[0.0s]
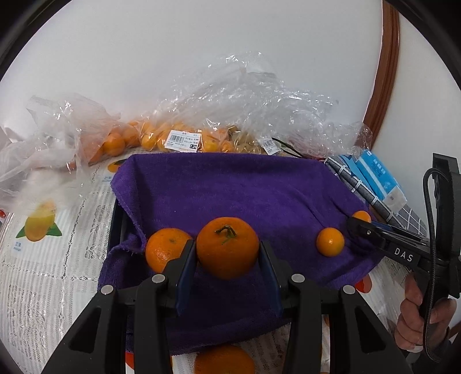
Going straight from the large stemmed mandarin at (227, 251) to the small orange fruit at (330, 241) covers 129 mm.
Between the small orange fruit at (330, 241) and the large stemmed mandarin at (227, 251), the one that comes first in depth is the large stemmed mandarin.
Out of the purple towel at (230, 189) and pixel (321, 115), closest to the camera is the purple towel at (230, 189).
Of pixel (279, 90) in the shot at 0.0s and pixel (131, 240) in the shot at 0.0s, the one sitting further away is pixel (279, 90) in the shot at 0.0s.
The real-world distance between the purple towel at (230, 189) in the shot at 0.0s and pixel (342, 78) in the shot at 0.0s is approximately 509 mm.
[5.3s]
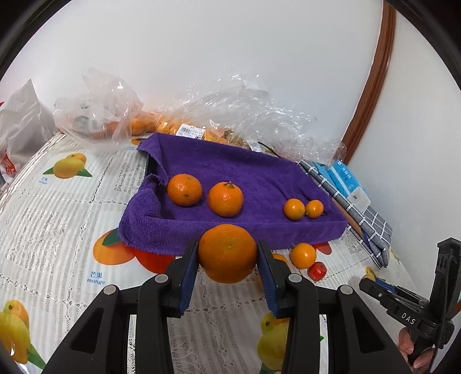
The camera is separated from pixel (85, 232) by 133 mm.
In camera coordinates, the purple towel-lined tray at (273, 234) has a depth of 190 mm.
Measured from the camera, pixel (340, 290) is 64 mm away.
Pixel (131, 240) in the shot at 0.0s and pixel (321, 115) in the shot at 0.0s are 484 mm apart.
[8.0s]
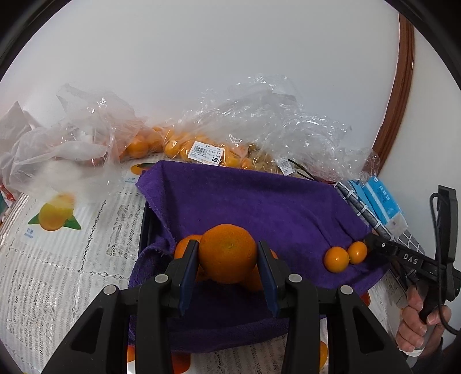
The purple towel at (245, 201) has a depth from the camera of 256 mm.
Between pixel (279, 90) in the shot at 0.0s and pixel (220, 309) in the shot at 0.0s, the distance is 428 mm.
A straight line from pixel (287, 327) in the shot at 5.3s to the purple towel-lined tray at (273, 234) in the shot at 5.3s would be 103 mm long.
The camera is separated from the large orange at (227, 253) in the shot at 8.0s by 103 mm.
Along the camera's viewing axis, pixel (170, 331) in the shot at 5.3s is 101 mm out.
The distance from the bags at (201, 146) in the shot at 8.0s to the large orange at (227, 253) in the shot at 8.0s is 245 mm.
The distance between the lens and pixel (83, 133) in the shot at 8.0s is 144 mm.
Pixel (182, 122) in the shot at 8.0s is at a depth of 320 mm.
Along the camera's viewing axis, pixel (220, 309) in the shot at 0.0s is 121 mm out.
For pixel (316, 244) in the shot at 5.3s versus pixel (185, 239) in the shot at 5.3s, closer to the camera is pixel (185, 239) in the shot at 5.3s.
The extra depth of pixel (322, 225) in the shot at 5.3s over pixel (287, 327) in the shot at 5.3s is 99 mm.
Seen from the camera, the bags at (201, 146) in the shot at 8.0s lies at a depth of 307 mm.
